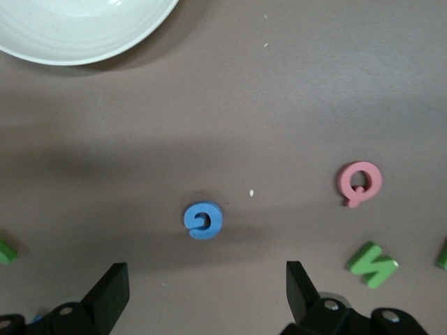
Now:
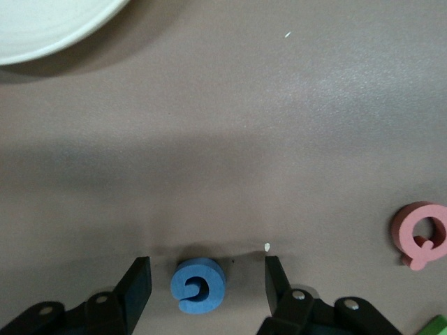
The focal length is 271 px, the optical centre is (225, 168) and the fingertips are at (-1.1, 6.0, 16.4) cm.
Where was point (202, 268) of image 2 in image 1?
[206, 206]
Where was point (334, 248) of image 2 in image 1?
[298, 195]
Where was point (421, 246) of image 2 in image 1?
[355, 190]
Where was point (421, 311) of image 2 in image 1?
[358, 239]
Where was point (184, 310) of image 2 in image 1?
[193, 236]
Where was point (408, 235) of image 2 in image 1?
[347, 183]
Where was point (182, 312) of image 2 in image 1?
[192, 238]
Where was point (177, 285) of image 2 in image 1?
[188, 219]
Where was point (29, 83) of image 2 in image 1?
[86, 76]
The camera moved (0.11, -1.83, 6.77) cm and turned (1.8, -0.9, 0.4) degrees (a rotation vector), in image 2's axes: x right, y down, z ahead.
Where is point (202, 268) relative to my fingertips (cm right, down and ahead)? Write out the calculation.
Match in image 1: (206, 206)
Lens distortion: small
With the camera's turn undone = (206, 206) rotated by (-1.8, 0.9, -0.4) degrees = (210, 215)
Parallax in y = 215 - 268 = -53 px
Pixels from centre = 215 - 168 = 47 px
Depth = (focal length * move down - pixels from centre * move ahead) / parallax = (271 * (-1.83) - 47 * 6.77) / (-53) = (-495.93 - 318.19) / (-53) = -814.12 / (-53) = 15.4 cm
Right of the camera = (x - centre x) * depth / focal length = (202 - 225) * 15.4 / 271 = -1.3 cm
Down from the camera = (y - centre y) * depth / focal length = (268 - 168) * 15.4 / 271 = 5.7 cm
Offset = (right, down, depth) - fingertips = (-1.3, 5.7, 15.4) - (-1.1, 6.0, 16.4) = (-0.2, -0.3, -1.0) cm
Would closing now pinch that exact spot? yes
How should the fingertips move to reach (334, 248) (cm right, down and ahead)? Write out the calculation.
Match in image 1: (298, 195)
Lens distortion: small
With the camera's turn undone = (298, 195) rotated by (-1.8, 0.9, -0.4) degrees = (303, 203)
Parallax in y = 203 - 248 = -45 px
Pixels from centre = 203 - 168 = 35 px
Depth = (focal length * move down - pixels from centre * move ahead) / parallax = (271 * (-1.83) - 35 * 6.77) / (-45) = (-495.93 - 236.95) / (-45) = -732.88 / (-45) = 16.3 cm
Right of the camera = (x - centre x) * depth / focal length = (334 - 225) * 16.3 / 271 = 6.6 cm
Down from the camera = (y - centre y) * depth / focal length = (248 - 168) * 16.3 / 271 = 4.8 cm
Offset = (right, down, depth) - fingertips = (6.6, 4.8, 16.3) - (-1.1, 6.0, 16.4) = (7.7, -1.2, -0.1) cm
Would closing now pinch that exact spot? no
